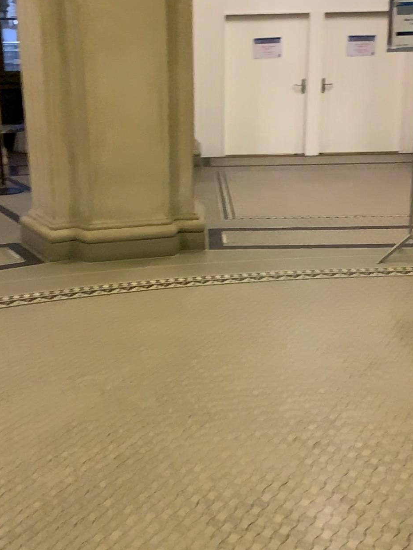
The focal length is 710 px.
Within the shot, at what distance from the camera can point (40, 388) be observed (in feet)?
10.2

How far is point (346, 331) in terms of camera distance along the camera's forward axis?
3732mm

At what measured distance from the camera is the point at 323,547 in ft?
6.88

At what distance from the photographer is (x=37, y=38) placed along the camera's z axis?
4792 millimetres

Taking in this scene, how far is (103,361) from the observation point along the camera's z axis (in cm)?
339

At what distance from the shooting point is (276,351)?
3489 millimetres

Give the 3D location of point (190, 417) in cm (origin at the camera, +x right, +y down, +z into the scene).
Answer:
(-7, 57, 285)

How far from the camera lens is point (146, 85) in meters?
4.93

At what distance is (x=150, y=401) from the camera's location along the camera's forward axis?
3.00 metres

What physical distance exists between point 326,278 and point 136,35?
2102 millimetres

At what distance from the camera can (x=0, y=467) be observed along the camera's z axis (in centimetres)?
250

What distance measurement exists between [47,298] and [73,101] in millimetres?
1461

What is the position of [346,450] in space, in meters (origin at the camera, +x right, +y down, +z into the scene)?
(0.51, 0.64, 2.60)

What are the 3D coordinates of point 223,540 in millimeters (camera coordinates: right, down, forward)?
(50, 792, 2130)
